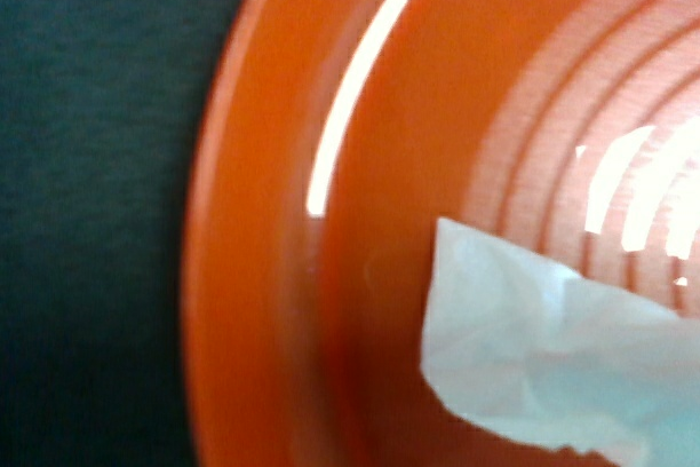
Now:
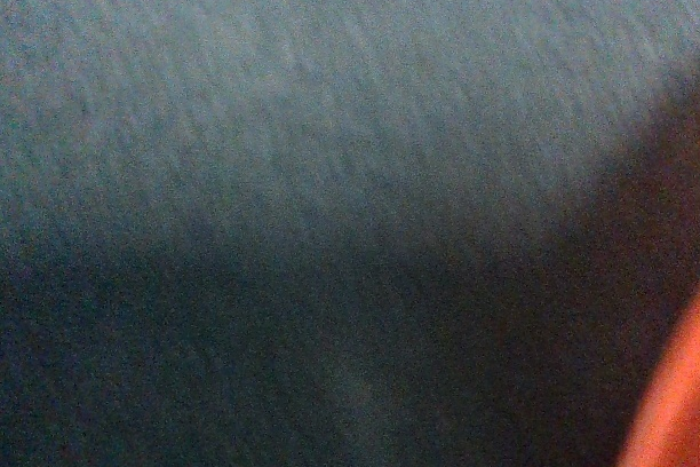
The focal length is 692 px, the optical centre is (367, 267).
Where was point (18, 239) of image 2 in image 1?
out of view
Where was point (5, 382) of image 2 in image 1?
out of view
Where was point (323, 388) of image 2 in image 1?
out of view
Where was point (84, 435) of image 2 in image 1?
out of view
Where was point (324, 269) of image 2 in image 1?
out of view
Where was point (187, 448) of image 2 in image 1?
out of view
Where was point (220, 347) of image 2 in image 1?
out of view
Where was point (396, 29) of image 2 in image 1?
out of view
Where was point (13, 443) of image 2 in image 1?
out of view
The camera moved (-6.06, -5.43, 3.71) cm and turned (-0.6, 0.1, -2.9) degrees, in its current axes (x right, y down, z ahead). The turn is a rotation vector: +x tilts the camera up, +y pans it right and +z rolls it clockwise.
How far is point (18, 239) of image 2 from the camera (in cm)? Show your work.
Same point in image 1: out of view, so can't triangulate
Depth ~ 7.1 cm
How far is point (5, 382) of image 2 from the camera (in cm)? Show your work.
Same point in image 1: out of view, so can't triangulate
Depth ~ 7.1 cm
